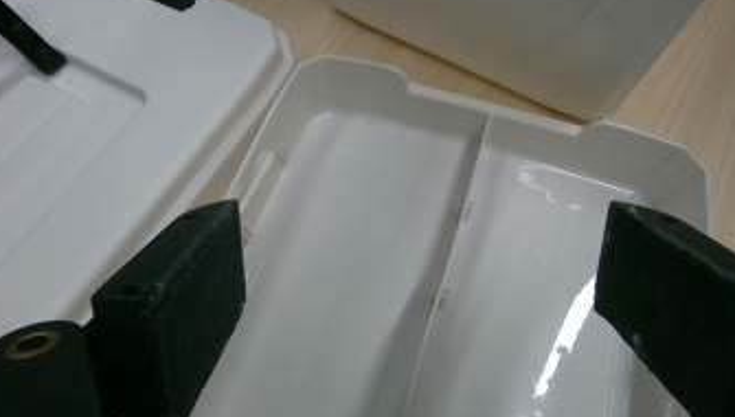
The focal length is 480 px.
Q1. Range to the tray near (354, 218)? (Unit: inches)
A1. Estimated at 8.0 in.

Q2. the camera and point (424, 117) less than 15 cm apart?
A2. No

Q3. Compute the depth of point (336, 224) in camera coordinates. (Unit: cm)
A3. Looks like 20.2 cm.

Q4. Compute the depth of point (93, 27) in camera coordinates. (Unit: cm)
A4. Close to 21.6 cm.

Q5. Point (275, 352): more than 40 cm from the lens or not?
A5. No

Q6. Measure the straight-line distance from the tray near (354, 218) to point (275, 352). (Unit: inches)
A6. approx 2.4 in

